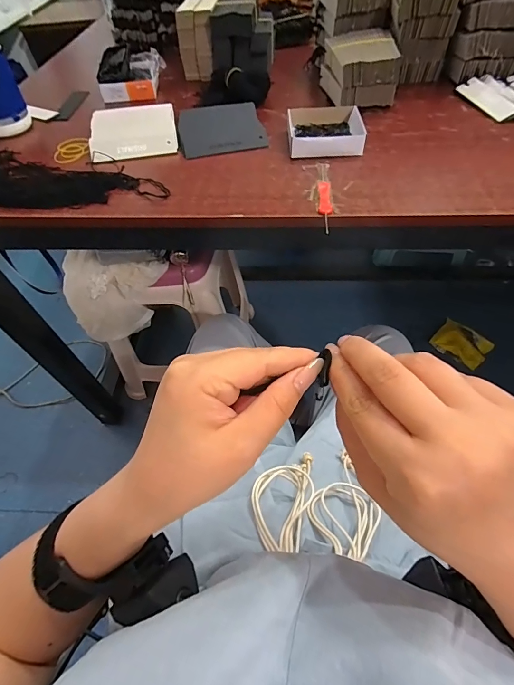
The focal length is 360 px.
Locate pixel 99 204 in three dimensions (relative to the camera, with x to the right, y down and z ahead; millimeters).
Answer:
(-206, -181, 466)

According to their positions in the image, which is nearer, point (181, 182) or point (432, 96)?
point (181, 182)

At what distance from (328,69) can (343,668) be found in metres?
0.79

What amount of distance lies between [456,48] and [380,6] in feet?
0.48

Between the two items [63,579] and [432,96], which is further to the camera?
[432,96]

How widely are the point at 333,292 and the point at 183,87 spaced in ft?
3.01

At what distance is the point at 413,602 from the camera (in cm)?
17.6

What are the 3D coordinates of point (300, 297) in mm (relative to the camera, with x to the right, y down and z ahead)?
(177, -185, 1449)

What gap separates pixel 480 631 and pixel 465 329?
1.15 meters

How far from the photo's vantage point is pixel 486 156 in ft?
1.59

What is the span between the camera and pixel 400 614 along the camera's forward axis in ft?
0.54

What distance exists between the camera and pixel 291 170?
0.49 m

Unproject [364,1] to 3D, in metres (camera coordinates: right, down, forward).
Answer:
(0.177, -0.562, 0.585)

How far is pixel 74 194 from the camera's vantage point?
0.47 m

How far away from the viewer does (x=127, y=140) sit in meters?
0.55

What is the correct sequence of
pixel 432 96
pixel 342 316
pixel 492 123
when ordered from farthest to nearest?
pixel 342 316 → pixel 432 96 → pixel 492 123

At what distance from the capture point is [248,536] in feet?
0.87

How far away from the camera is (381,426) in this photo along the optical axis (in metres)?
0.14

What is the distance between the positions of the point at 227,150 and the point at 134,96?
0.923ft

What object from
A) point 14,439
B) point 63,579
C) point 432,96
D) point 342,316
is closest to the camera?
point 63,579

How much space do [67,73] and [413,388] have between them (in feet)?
4.30

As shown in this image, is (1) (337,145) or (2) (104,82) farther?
(2) (104,82)

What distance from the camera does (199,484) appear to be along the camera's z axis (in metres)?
0.16
